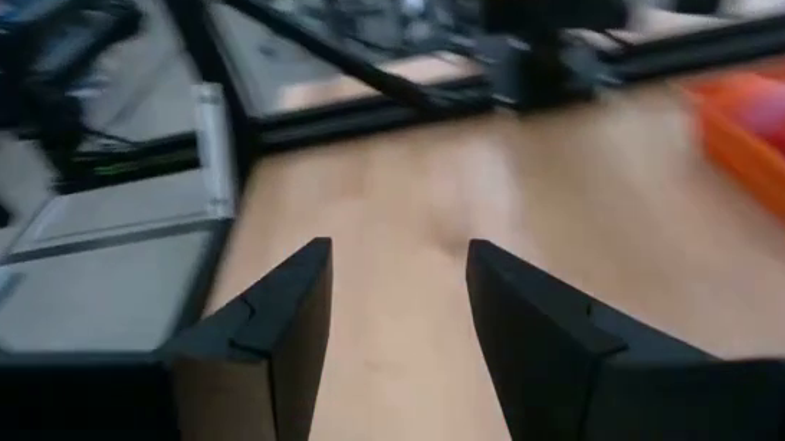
To reach the orange basket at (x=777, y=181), the hand has to go right.
For the fingertips to be even with the orange basket, the arm must advance twenty centimetres.
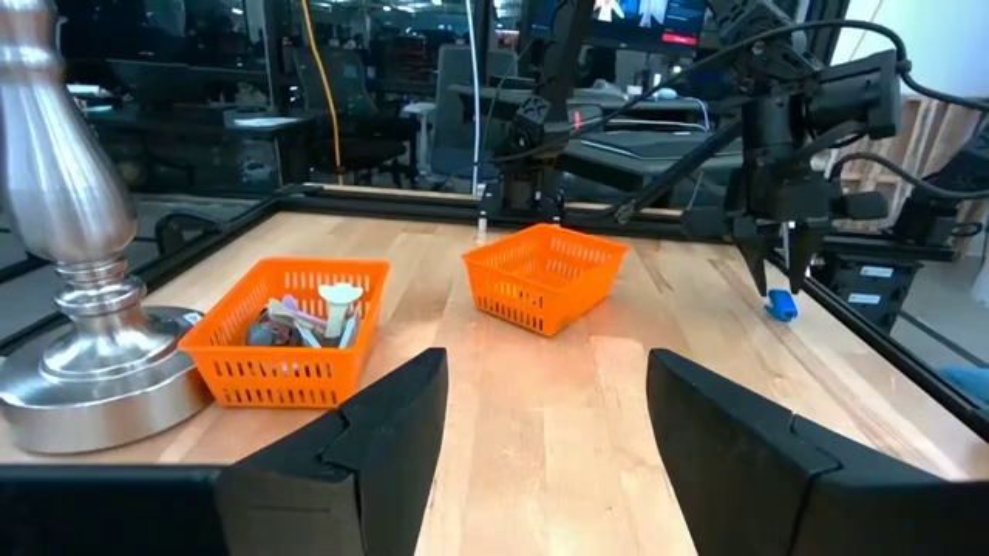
To reach the orange basket at (x=258, y=377), the hand has to go left.
For the fingertips to be even with the orange basket at (x=258, y=377), the arm must advance nineteen centimetres.
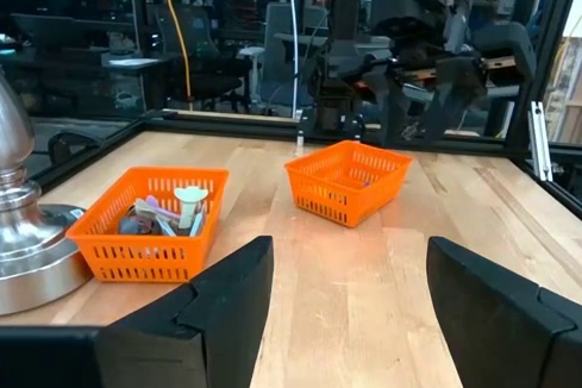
To reach the orange basket at (x=127, y=258), the hand has to go left.
For the fingertips to be even with the orange basket at (x=127, y=258), the arm must advance nineteen centimetres.
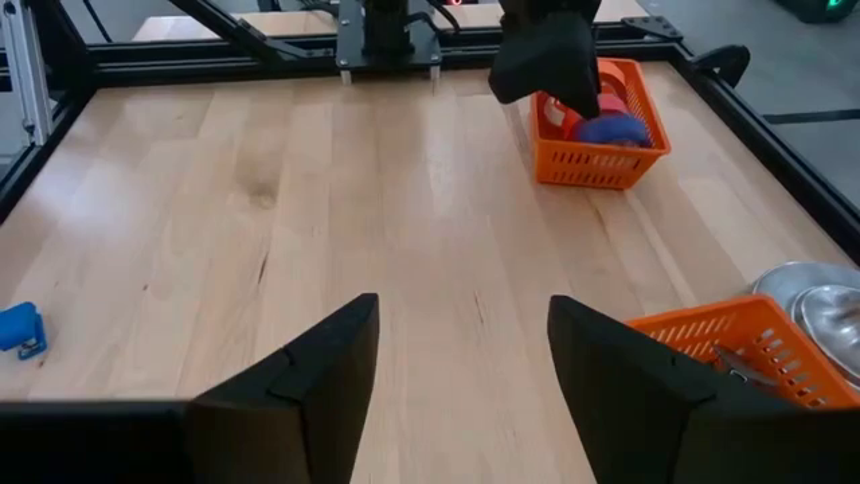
To reach the small orange basket at (x=571, y=163), the hand has to go right.
For the fingertips to be even with the small orange basket at (x=571, y=163), the arm must advance twenty-nine centimetres.
